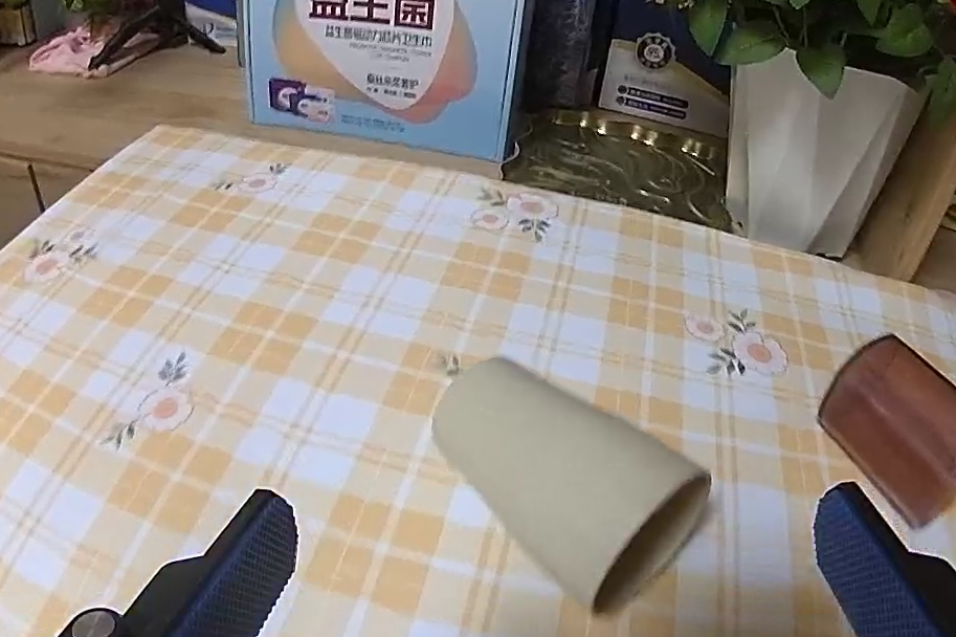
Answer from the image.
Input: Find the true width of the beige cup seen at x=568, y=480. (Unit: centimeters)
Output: 6.2 cm
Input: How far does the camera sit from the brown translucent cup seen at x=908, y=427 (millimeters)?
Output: 285 mm
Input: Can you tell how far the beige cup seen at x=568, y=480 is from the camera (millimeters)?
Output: 224 mm
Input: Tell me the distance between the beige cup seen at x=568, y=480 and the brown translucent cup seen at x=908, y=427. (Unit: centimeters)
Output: 18.4 cm
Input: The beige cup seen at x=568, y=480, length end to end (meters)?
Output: 0.124 m
